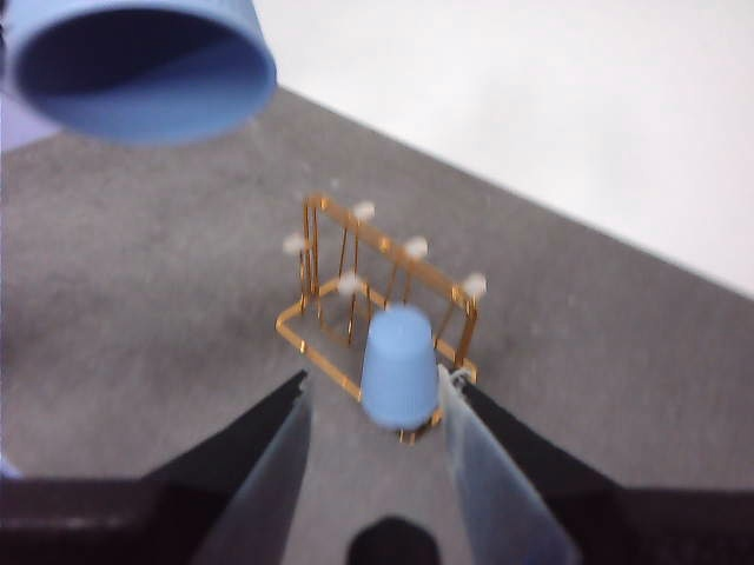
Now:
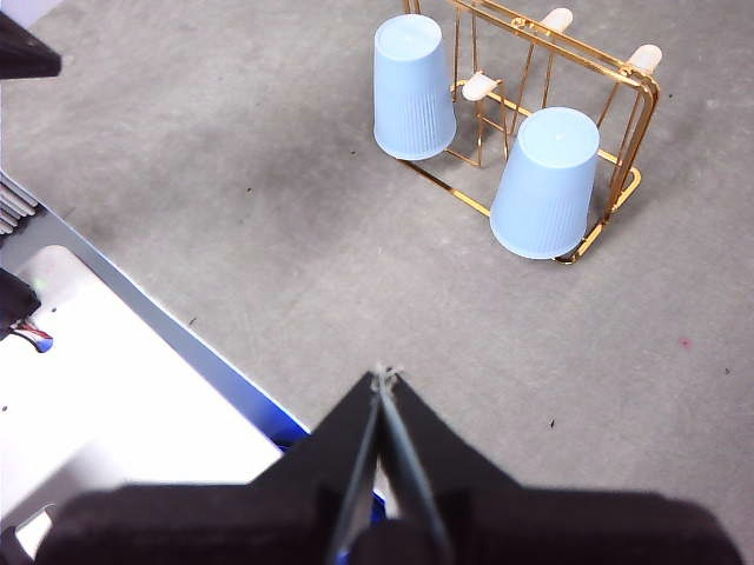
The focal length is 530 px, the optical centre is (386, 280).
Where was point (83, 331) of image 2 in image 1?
out of view
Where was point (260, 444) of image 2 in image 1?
out of view
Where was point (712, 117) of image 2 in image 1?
[536, 339]
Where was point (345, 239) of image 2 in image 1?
[219, 410]
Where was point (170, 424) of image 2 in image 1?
out of view
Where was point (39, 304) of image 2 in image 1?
out of view
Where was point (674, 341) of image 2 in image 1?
hidden
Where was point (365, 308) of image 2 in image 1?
hidden
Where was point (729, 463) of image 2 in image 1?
out of view
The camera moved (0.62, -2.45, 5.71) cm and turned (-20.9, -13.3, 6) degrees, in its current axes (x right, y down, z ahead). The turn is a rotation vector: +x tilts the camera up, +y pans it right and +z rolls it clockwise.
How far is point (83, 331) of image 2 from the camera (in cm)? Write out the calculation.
Same point in image 1: out of view, so can't triangulate
Depth: about 53.2 cm
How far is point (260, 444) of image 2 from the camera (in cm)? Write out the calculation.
Same point in image 1: out of view, so can't triangulate
Depth: about 46.4 cm
